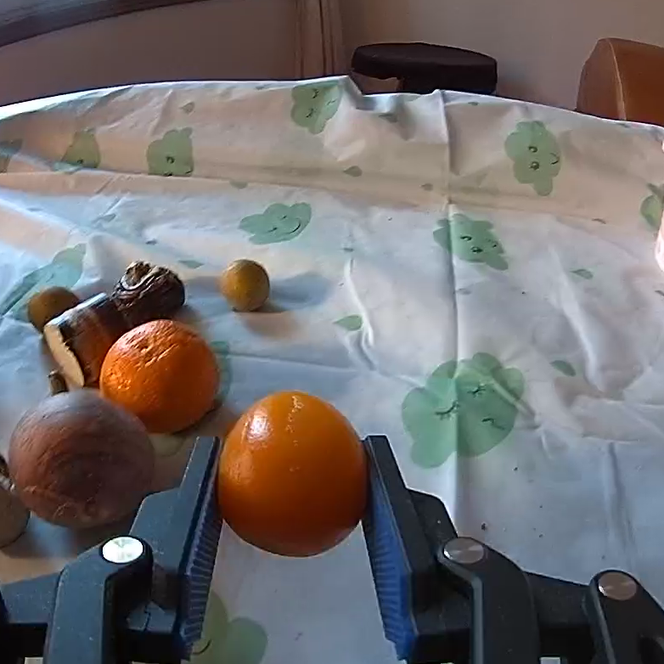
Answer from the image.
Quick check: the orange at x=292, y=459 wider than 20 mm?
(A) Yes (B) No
A
